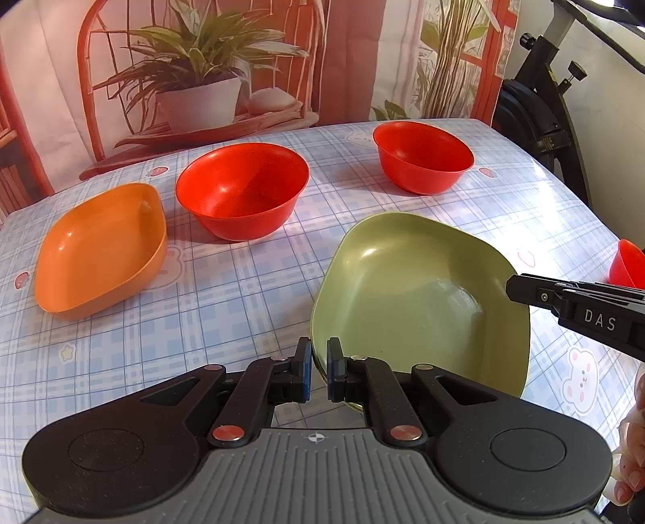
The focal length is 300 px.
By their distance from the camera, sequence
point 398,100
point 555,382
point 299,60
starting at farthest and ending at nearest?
1. point 398,100
2. point 299,60
3. point 555,382

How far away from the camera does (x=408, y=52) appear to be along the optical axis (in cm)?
46.4

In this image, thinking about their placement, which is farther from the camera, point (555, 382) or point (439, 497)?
point (555, 382)

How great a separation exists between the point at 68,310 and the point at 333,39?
54.4 centimetres

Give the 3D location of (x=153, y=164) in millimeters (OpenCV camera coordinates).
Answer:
(-226, -150, 357)

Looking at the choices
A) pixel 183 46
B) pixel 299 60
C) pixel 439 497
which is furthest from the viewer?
pixel 299 60

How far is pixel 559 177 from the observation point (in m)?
0.603

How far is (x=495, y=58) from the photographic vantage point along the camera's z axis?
1.636 feet

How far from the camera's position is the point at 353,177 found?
334mm

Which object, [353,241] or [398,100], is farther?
[398,100]

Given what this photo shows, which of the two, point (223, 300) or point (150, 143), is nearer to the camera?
point (223, 300)

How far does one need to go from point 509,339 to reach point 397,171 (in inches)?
7.85

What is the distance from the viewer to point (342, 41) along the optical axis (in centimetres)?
42.0

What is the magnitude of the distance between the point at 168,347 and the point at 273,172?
192 millimetres

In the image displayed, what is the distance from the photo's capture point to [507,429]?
52 mm

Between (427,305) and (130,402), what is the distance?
18.7 centimetres

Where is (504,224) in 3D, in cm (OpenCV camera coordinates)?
(22.0, -5.6, 29.9)

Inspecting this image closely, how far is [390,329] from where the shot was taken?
191mm

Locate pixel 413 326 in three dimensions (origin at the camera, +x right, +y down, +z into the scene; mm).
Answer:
(66, 36, 194)

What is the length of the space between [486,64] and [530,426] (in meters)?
0.793

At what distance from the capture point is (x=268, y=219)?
0.751ft

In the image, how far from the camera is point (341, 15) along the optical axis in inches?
14.75

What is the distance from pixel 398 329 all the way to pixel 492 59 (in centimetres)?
73.7
